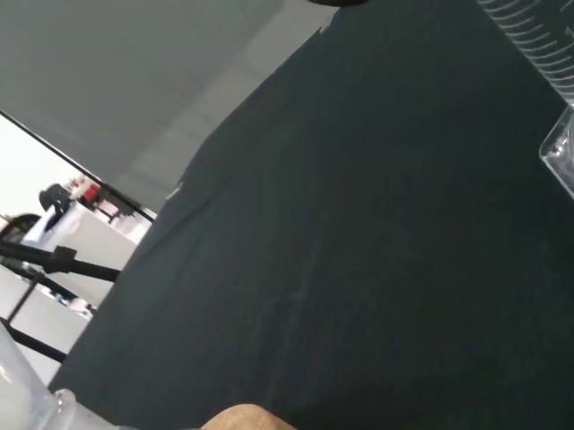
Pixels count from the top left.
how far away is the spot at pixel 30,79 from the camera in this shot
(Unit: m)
Roughly 1.352 metres.
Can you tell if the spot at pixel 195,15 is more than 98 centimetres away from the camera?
Yes
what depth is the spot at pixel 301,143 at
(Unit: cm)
Close to 48.9 centimetres.
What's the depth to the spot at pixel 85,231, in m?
Close to 2.470 metres.
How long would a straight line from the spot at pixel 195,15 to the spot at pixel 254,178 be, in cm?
~84.1 centimetres
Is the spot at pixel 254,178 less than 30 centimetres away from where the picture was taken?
No
